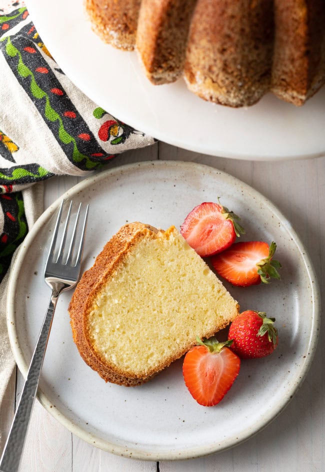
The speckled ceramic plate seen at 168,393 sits 20.5 in from the camera.
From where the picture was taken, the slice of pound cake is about 20.7 in away.
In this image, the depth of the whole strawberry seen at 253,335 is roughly 19.9 in.
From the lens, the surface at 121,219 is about 21.8 in away.
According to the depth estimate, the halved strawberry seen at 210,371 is 19.9 in from the camera.
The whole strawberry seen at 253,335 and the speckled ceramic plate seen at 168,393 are 2.8 in apart.
